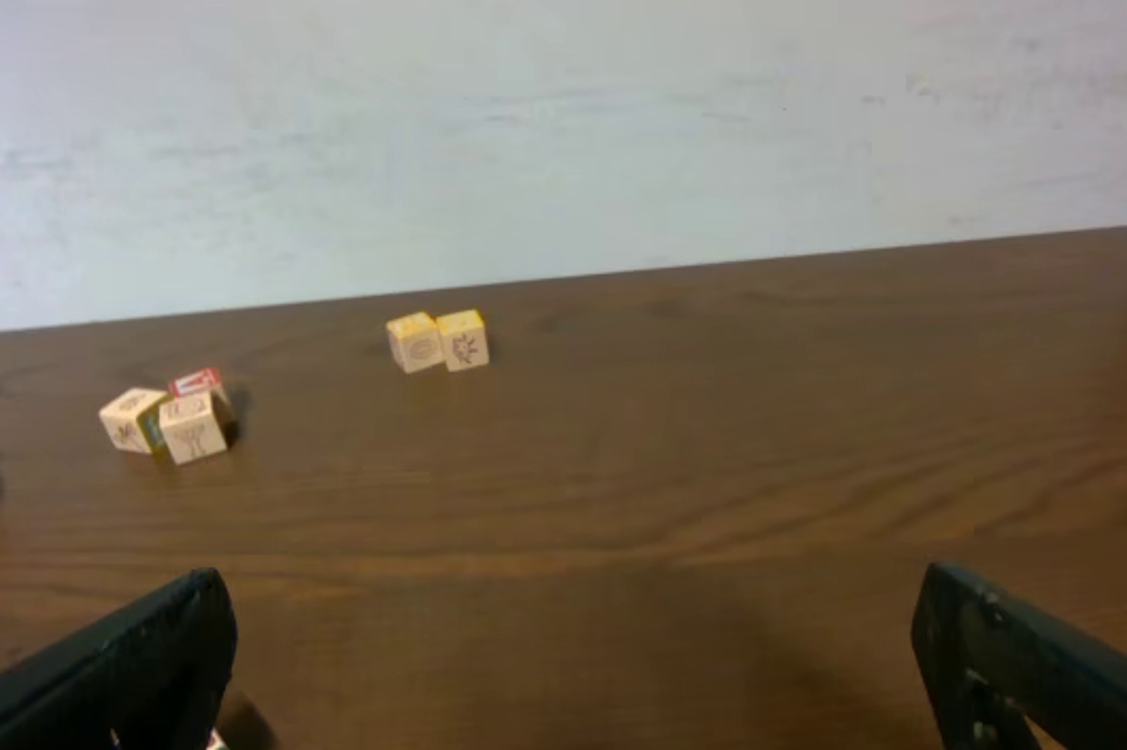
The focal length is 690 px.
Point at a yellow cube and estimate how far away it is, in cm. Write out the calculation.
Pixel: (460, 326)
Edges: (457, 312), (470, 366)
Span in pixels = sqrt((470 - 457)^2 + (366 - 312)^2) = 56 px
Physical span ≈ 3.9 cm
Depth = focal length * physical span / span in pixels = 690 * 3.9 / 56 = 48.1 cm
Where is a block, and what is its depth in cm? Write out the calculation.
Pixel: (128, 415)
Edges: (129, 451), (136, 390)
Span in pixels = sqrt((136 - 129)^2 + (451 - 390)^2) = 61 px
Physical span ≈ 3.8 cm
Depth = focal length * physical span / span in pixels = 690 * 3.8 / 61 = 43.0 cm
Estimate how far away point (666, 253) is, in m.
0.59
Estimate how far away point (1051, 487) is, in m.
0.34
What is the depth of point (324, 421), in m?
0.45
